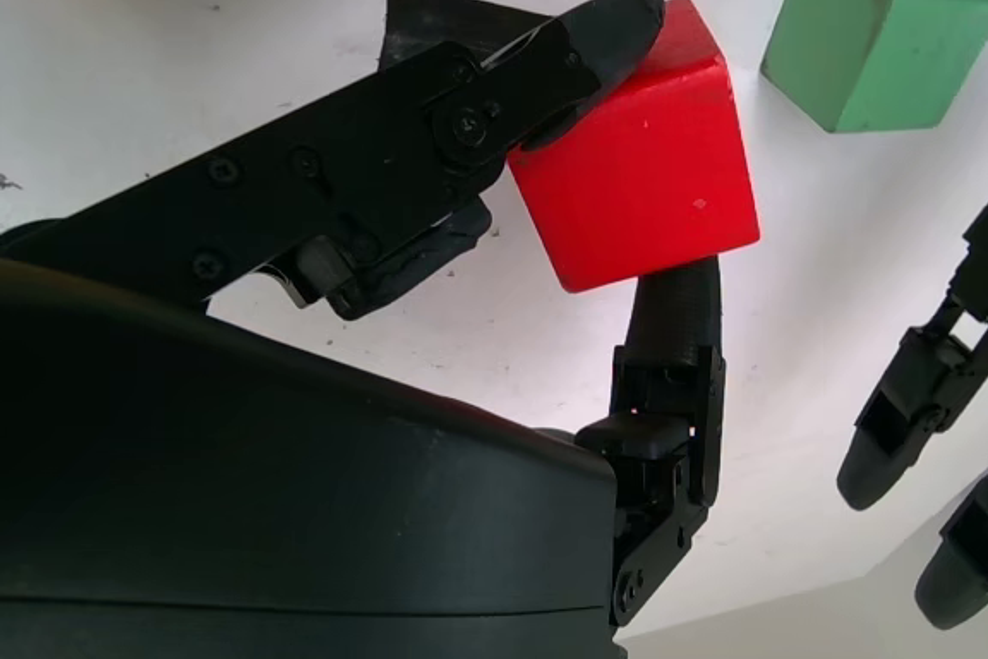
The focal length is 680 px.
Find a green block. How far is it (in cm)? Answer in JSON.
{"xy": [882, 31], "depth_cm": 20.3}
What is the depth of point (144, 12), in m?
0.173
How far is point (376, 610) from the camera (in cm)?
6.3
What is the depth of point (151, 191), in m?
0.068
